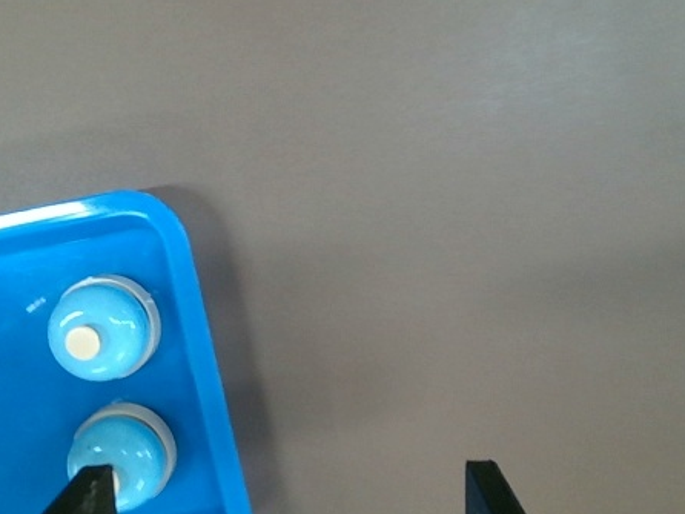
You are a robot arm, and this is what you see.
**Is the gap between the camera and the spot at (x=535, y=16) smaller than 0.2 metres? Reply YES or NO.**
NO

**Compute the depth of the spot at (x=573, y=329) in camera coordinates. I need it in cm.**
37 centimetres

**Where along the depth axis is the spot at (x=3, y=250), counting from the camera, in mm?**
361 millimetres

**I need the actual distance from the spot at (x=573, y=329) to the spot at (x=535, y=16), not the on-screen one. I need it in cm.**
19 centimetres

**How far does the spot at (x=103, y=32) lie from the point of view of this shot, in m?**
0.35 metres

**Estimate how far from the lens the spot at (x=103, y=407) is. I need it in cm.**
38 centimetres

